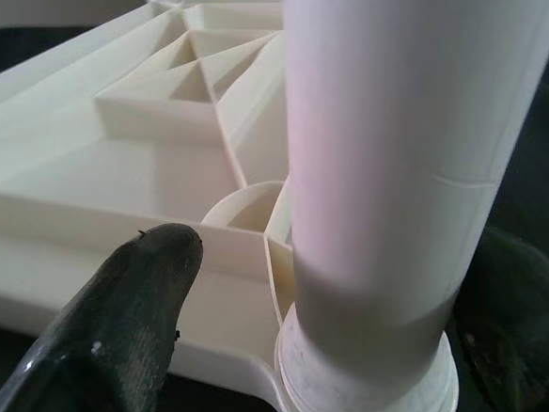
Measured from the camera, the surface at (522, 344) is 6 cm away.
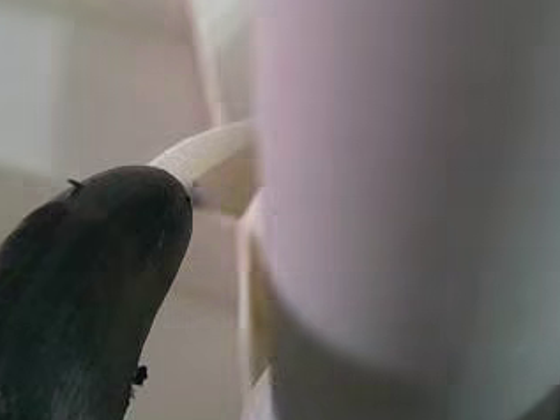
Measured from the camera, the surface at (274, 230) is 7 cm away.
